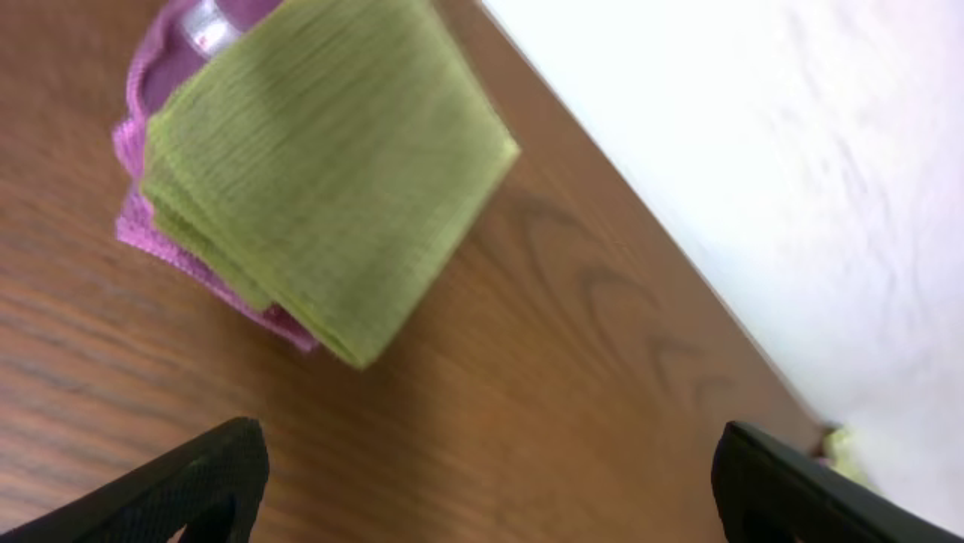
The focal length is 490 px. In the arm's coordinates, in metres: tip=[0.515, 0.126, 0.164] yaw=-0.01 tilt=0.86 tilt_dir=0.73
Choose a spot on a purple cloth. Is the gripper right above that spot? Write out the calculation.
Purple cloth: at (169, 61)
Going straight down, the gripper lands at: (241, 365)
Error right in the image ~ -0.037 m
Error up in the image ~ 0.133 m
Image right, in the arm's axes = (cos(yaw), sin(yaw)) = (cos(-0.01), sin(-0.01)) = (1.000, -0.010)
Image up, in the arm's axes = (-sin(yaw), cos(yaw)) = (0.010, 1.000)
Move = error right * image right + error up * image up = -0.037 * (1.000, -0.010) + 0.133 * (0.010, 1.000) = (-0.036, 0.133) m
Goal = tip + move = (0.515, 0.126) + (-0.036, 0.133) = (0.479, 0.259) m
Length of the move = sqrt((-0.036)**2 + 0.133**2) = 0.138 m
Lined up (within 0.02 m)? 0.138 >= 0.02, so no
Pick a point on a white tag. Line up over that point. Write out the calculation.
White tag: at (213, 32)
Going straight down, the gripper lands at: (241, 365)
Error right in the image ~ -0.025 m
Error up in the image ~ 0.140 m
Image right, in the arm's axes = (cos(yaw), sin(yaw)) = (cos(-0.01), sin(-0.01)) = (1.000, -0.010)
Image up, in the arm's axes = (-sin(yaw), cos(yaw)) = (0.010, 1.000)
Move = error right * image right + error up * image up = -0.025 * (1.000, -0.010) + 0.140 * (0.010, 1.000) = (-0.024, 0.140) m
Goal = tip + move = (0.515, 0.126) + (-0.024, 0.140) = (0.491, 0.266) m
Length of the move = sqrt((-0.024)**2 + 0.140**2) = 0.142 m
Lined up already (within 0.02 m)? 0.142 >= 0.02, so no
